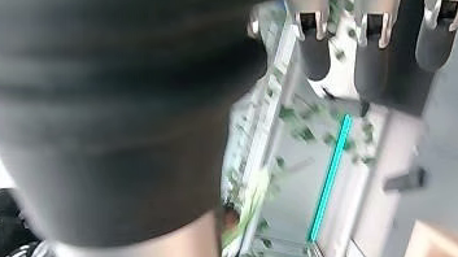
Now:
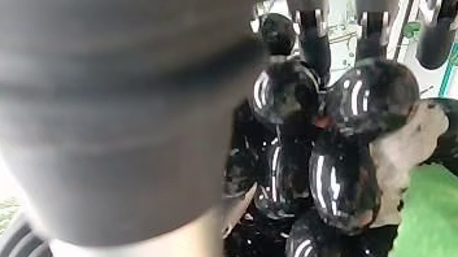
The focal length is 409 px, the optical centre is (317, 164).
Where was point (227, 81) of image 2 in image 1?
on the gripper
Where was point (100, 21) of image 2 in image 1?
on the gripper
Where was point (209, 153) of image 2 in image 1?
on the gripper
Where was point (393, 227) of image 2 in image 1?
out of view
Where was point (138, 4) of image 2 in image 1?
on the gripper
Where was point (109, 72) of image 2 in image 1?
on the gripper
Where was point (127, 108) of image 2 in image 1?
on the gripper
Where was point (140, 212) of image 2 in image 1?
on the gripper
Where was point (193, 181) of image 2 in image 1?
on the gripper
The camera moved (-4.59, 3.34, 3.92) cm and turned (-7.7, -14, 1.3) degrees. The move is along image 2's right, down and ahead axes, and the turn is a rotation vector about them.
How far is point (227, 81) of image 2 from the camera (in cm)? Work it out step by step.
In image 1: it moves with the camera, so can't triangulate
Depth by eye ≈ 6.3 cm
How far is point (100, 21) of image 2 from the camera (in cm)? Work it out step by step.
In image 1: it moves with the camera, so can't triangulate
Depth by eye ≈ 4.8 cm
